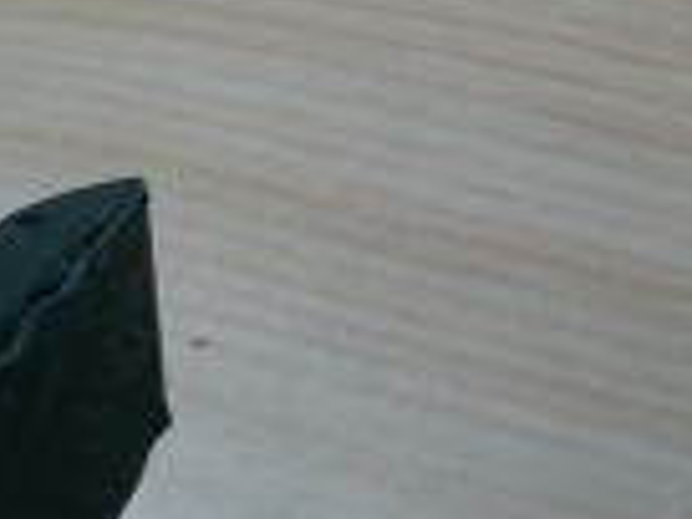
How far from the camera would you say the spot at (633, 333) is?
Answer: Approximately 16.4 cm
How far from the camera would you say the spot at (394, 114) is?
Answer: Approximately 19.5 cm
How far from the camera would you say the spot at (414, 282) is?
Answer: Approximately 17.5 cm
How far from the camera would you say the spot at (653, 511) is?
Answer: Approximately 14.8 cm
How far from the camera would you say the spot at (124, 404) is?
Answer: Approximately 9.6 cm
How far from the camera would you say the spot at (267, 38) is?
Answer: Approximately 21.1 cm
